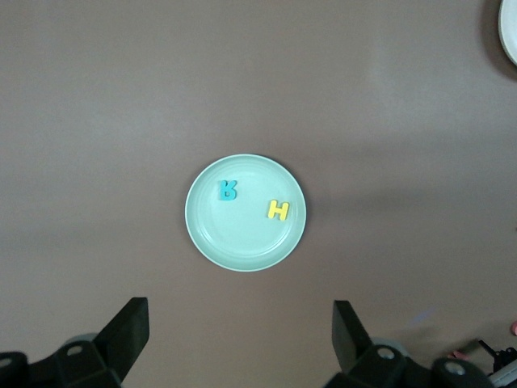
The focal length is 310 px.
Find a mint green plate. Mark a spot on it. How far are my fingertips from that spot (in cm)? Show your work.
Where the fingertips would meet: at (241, 315), depth: about 16.4 cm
Mint green plate: at (236, 228), depth: about 54.4 cm
Ahead = object depth - fingertip depth = 54.4 - 16.4 = 38.0 cm
Right of the fingertips: about -3.2 cm
Down from the fingertips: about -0.9 cm
Straight-line distance = sqrt(ahead^2 + right^2 + down^2) = sqrt(38.0^2 + (-3.2)^2 + (-0.9)^2) = 38.1 cm
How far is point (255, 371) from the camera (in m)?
0.604
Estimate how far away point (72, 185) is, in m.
0.532
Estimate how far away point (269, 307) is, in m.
0.579
